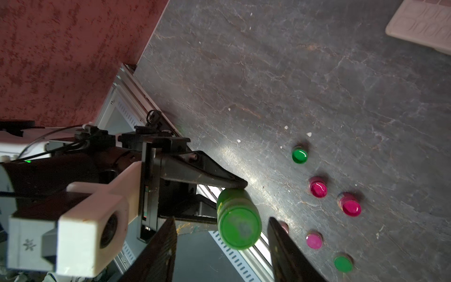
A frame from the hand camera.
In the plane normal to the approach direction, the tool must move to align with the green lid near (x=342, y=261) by 245mm to the right and 271mm down.
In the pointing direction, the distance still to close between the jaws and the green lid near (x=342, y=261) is 125mm.
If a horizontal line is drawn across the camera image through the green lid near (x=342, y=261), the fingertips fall above it.
